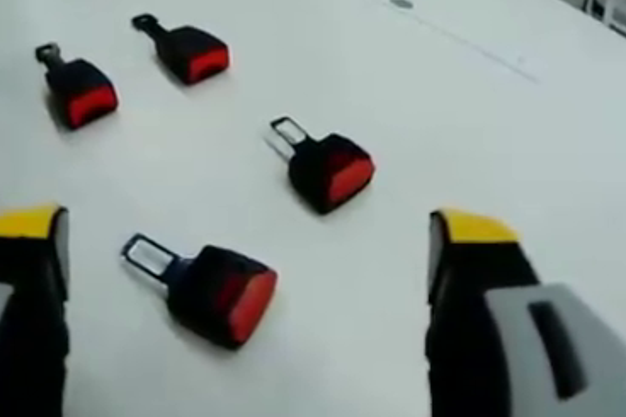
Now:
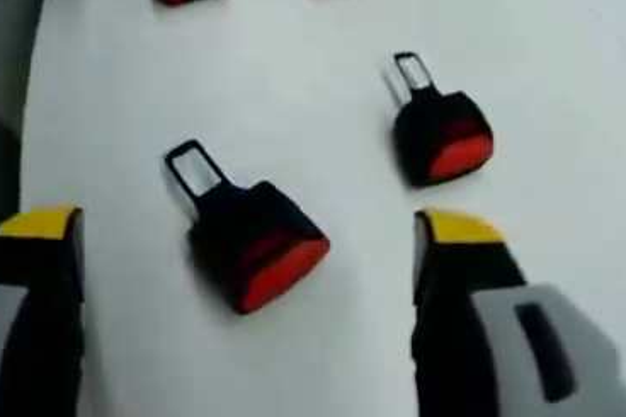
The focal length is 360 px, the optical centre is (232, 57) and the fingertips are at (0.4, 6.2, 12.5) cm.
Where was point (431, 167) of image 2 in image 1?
[328, 196]
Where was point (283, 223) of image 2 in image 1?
[235, 268]
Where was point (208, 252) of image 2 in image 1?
[183, 312]
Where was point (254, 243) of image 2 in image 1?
[219, 289]
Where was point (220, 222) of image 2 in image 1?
[184, 284]
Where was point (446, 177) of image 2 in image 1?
[343, 199]
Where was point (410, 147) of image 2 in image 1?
[306, 186]
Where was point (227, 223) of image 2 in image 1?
[189, 283]
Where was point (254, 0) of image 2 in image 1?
[142, 109]
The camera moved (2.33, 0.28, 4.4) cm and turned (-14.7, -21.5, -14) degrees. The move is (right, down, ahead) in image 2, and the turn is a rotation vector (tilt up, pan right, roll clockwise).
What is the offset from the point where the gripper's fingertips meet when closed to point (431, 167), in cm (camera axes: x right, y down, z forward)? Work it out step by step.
In image 1: (328, 196)
Lens distortion: too large to triangulate
Estimated depth ~ 15.3 cm
Right of the camera ~ 9.9 cm
Down from the camera ~ 5.5 cm
From the fingertips = (right, down, depth) - fingertips = (9.9, 5.5, 15.3) - (0.4, 6.2, 12.5) = (9.5, -0.7, 2.8) cm
Would closing now pinch that exact spot? no
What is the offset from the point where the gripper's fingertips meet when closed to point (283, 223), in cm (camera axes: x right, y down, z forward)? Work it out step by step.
In image 1: (235, 268)
Lens distortion: too large to triangulate
Estimated depth ~ 13.4 cm
Right of the camera ~ 2.1 cm
Down from the camera ~ 6.8 cm
From the fingertips = (right, down, depth) - fingertips = (2.1, 6.8, 13.4) - (0.4, 6.2, 12.5) = (1.7, 0.6, 0.9) cm
Would closing now pinch that exact spot? maybe
